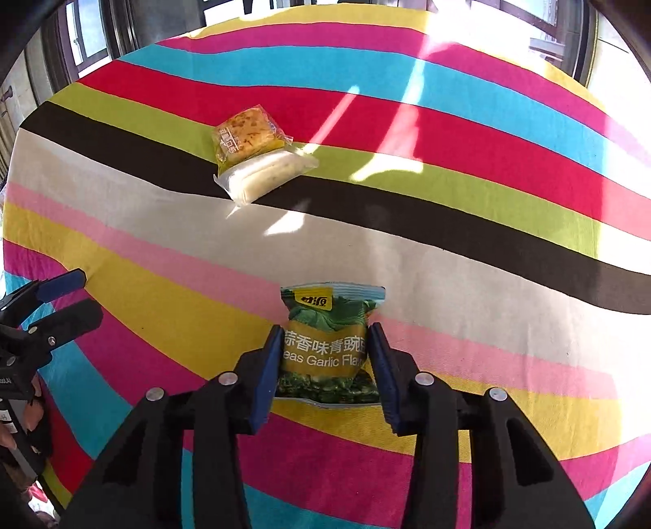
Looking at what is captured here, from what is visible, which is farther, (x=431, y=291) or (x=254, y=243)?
(x=254, y=243)

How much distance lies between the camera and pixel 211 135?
201 mm

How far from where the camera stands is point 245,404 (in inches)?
2.70

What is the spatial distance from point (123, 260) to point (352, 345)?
0.196 meters

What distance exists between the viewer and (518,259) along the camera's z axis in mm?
151

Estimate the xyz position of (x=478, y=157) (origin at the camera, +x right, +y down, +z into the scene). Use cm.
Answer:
(14.0, -10.4, 18.5)

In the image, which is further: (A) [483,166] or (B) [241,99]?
(B) [241,99]

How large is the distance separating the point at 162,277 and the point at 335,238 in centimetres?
12.6

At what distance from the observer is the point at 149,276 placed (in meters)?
0.151

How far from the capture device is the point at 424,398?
0.069 meters

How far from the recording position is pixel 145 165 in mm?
195

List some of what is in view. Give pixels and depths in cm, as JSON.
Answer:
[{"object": "green snack packet", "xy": [327, 346], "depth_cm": 10.3}]

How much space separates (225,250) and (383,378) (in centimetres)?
13.0

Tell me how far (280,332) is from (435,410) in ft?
0.237

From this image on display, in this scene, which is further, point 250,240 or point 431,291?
point 250,240

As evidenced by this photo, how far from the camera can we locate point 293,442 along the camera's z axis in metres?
0.097

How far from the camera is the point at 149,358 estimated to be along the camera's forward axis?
11.7 cm

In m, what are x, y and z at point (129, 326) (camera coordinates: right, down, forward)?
(-0.135, 0.038, 0.128)
